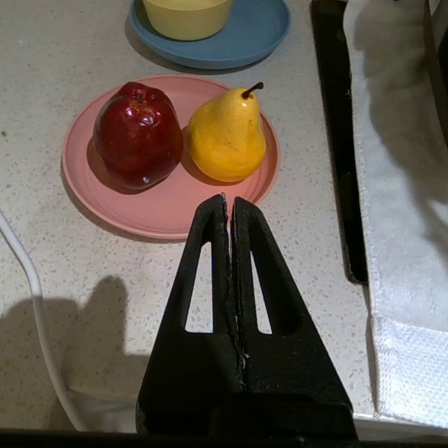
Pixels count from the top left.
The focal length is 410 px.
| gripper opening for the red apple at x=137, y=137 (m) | 0.070 |
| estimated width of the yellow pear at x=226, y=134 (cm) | 6.4 |
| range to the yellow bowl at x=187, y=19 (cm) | 46.5 |
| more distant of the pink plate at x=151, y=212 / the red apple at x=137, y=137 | pink plate |
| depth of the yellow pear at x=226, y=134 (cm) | 33.3 |
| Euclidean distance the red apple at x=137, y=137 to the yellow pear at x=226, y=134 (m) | 0.073 |
